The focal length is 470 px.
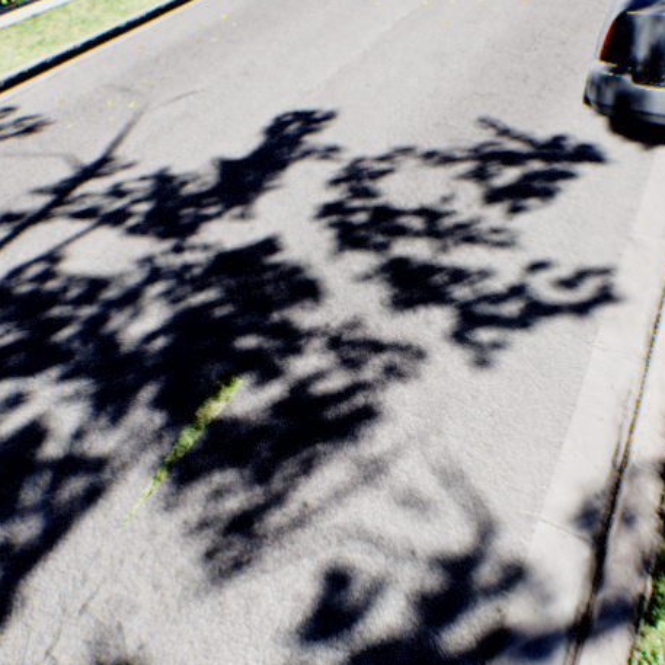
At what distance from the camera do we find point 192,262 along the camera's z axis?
416cm

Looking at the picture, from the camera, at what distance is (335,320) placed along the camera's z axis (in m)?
3.51

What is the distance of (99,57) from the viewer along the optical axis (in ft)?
25.4

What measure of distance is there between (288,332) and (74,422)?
1530mm

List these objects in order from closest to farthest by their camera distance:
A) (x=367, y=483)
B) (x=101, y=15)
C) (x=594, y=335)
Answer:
1. (x=367, y=483)
2. (x=594, y=335)
3. (x=101, y=15)

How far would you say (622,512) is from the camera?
2.25 m

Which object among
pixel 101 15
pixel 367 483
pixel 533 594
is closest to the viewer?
pixel 533 594

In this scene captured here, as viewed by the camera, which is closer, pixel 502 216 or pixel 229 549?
pixel 229 549

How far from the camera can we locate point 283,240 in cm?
420

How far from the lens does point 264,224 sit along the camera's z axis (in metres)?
4.39

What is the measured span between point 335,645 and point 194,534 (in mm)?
967

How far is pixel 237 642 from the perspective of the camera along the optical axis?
2.26m

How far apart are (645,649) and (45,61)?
9700 millimetres

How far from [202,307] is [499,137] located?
3.54 m

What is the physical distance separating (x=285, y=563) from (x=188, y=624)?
535mm

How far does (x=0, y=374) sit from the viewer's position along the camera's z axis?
359 cm

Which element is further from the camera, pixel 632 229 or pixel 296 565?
pixel 632 229

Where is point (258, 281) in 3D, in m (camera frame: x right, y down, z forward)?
(-0.59, -0.41, 3.90)

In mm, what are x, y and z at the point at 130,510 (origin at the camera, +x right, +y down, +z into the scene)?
(-1160, 1034, 2776)

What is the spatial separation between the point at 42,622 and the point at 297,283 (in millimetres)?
2608

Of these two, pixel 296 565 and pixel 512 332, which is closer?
pixel 296 565

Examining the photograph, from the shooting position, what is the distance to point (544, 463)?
2.59 metres

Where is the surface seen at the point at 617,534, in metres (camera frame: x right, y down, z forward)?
(1.43, 1.01, 2.19)
